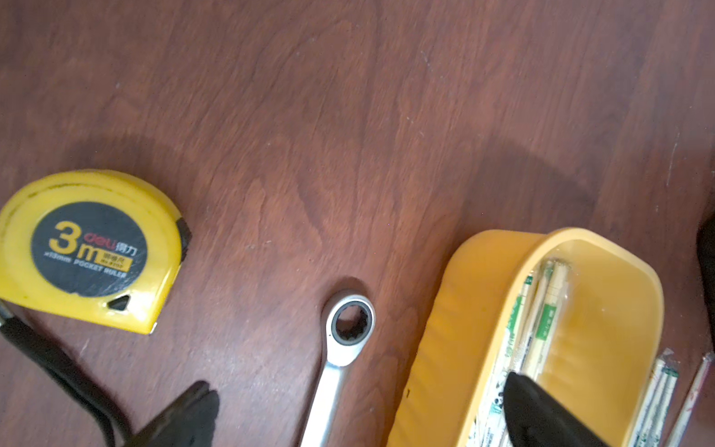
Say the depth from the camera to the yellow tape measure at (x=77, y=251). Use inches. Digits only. 4.5
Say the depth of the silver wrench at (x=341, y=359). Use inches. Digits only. 7.2
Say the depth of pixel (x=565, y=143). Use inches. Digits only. 9.5
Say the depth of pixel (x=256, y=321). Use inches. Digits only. 6.7
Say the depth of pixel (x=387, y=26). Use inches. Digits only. 6.7
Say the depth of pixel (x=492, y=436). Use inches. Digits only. 9.6
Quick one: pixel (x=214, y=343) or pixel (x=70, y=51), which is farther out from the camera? pixel (x=214, y=343)
